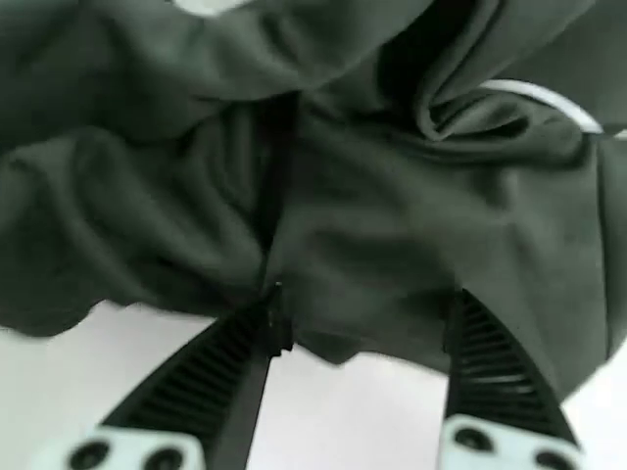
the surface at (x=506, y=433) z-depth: 2.9 inches
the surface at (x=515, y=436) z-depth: 2.9 inches
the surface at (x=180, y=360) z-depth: 3.8 inches
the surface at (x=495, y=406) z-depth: 3.2 inches
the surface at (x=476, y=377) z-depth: 3.5 inches
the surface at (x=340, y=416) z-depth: 7.4 inches
